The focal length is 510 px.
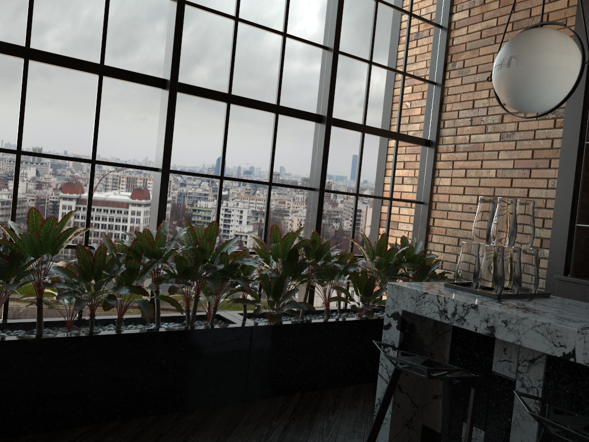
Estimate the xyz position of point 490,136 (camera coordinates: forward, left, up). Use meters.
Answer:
(4.10, -1.58, 0.68)

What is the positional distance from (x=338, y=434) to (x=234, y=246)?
1.23 metres

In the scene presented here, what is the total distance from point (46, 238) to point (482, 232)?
2.03 m

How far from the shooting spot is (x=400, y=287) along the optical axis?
7.16 feet

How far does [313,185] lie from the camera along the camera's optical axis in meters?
3.91

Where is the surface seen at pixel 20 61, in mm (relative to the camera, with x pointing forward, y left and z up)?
(2758, 1479, 863)

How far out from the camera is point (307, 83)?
381 centimetres

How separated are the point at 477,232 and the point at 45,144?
91.8 inches

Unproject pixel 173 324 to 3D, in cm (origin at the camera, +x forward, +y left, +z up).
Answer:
(299, 71, -61)

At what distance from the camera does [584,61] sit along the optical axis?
1956 millimetres

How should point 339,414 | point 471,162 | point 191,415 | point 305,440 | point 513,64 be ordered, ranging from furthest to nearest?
point 471,162
point 339,414
point 191,415
point 305,440
point 513,64

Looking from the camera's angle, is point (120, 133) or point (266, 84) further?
point (266, 84)

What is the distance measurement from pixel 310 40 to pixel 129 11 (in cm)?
134

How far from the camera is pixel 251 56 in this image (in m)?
3.53

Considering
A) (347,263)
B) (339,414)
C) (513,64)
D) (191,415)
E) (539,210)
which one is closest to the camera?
(513,64)

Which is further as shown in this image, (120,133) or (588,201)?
(588,201)

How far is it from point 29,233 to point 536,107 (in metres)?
2.23

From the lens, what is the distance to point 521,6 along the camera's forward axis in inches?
155

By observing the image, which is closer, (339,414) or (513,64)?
(513,64)

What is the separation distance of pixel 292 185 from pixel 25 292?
6.18 feet

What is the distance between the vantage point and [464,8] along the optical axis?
439 cm

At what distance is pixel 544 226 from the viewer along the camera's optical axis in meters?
3.69

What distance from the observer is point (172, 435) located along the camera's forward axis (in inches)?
99.8
